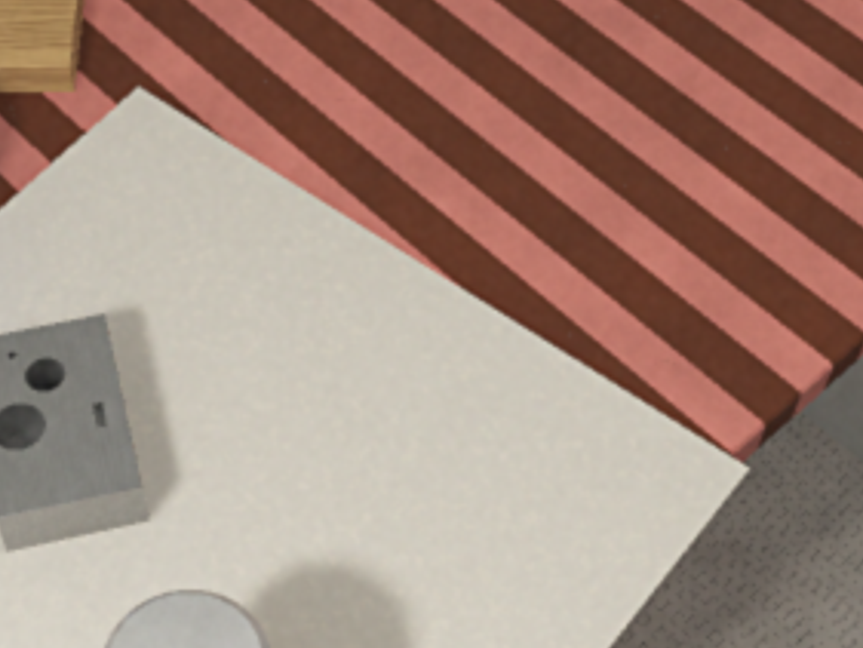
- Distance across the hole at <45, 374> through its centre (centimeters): 2.1 centimetres
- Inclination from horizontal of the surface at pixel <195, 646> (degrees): 0°
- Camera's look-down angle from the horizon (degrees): 55°
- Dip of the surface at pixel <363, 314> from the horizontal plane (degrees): 0°
